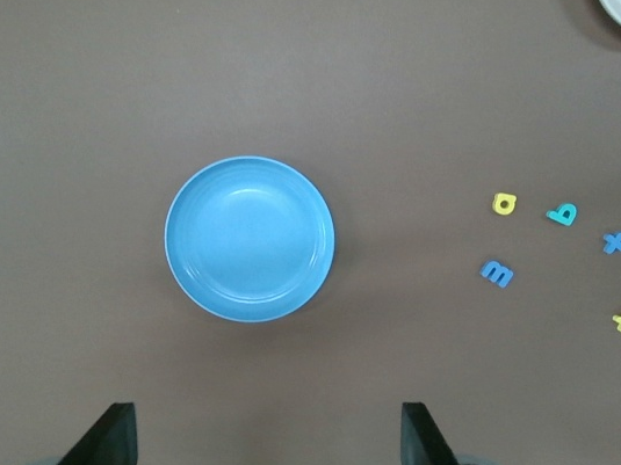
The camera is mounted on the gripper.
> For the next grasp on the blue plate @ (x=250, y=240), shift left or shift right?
Left, no doubt.
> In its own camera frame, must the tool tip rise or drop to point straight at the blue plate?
Up in the wrist-cam view.
